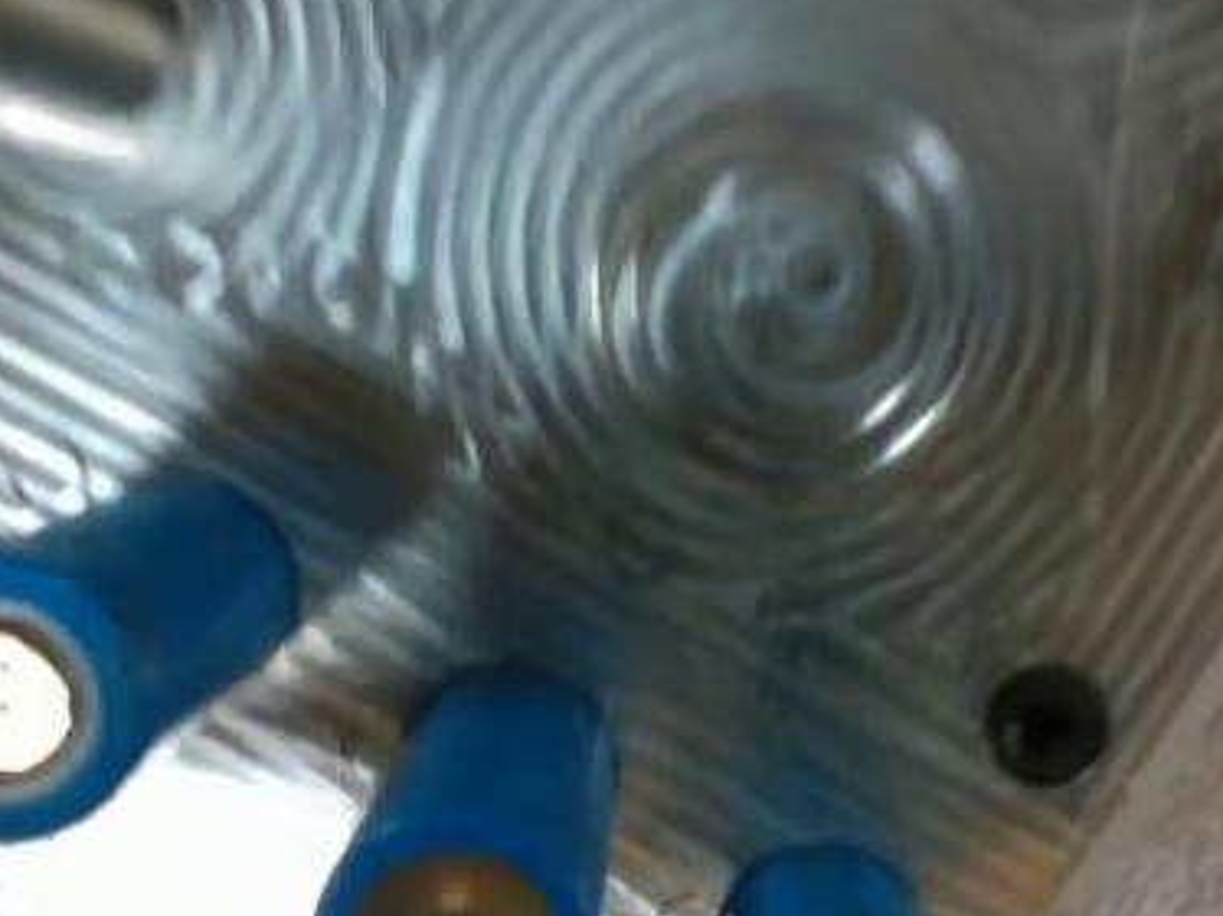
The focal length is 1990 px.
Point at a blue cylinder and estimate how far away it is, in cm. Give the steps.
Position in the image: (31, 665)
Edges: (33, 535), (126, 777)
Apparent size = √((126 − 33)² + (777 − 535)²) = 259 px
Actual size ≈ 1.7 cm
Depth = focal length × actual size / apparent size = 1990 × 1.7 / 259 = 13.1 cm
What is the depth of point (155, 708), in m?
0.125
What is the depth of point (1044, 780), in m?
0.166
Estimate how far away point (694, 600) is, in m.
0.164
